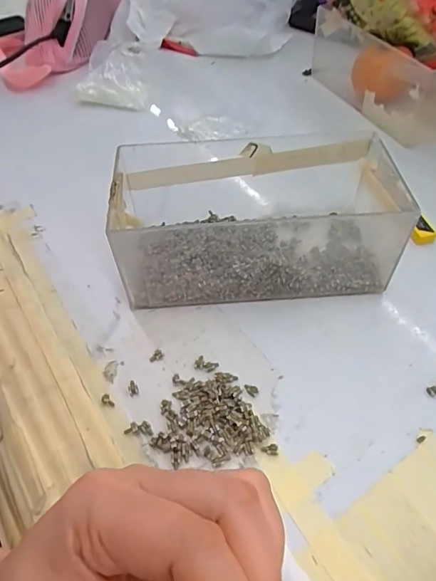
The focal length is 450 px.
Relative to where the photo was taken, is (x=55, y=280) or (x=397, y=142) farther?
(x=397, y=142)

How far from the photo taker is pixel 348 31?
0.497 m

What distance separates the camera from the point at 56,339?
28.5 cm

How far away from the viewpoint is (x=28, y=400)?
25.3cm

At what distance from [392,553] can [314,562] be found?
0.118ft

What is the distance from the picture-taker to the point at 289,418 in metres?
0.251

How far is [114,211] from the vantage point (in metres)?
0.274

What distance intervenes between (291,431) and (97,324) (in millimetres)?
141

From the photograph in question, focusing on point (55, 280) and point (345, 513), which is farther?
point (55, 280)

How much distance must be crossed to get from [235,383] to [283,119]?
13.54 inches

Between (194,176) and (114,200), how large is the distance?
7.5cm

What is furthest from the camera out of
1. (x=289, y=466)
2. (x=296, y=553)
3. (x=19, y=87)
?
(x=19, y=87)

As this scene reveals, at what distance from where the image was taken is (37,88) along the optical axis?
52.5 centimetres

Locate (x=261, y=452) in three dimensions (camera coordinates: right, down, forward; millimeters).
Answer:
(23, 85, 238)

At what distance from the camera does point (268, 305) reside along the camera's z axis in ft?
1.006

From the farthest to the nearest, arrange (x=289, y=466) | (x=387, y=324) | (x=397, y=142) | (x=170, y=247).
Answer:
(x=397, y=142) > (x=170, y=247) > (x=387, y=324) > (x=289, y=466)

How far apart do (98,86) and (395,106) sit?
0.299m

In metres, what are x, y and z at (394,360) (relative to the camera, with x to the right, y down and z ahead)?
(0.107, 0.043, 0.274)

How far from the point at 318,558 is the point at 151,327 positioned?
0.525 ft

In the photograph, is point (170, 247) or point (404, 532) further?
point (170, 247)

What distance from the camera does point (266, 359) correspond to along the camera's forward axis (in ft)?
0.907

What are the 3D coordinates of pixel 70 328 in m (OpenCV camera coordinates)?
(-0.095, 0.025, 0.293)

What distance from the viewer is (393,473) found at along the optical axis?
0.755 ft
